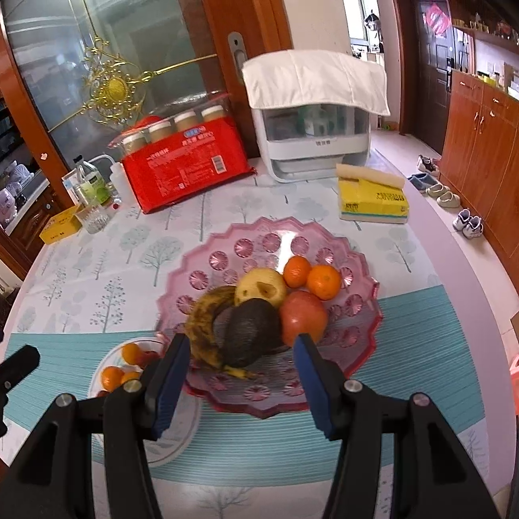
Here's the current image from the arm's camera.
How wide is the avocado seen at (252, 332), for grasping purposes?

Looks like 2.4 inches.

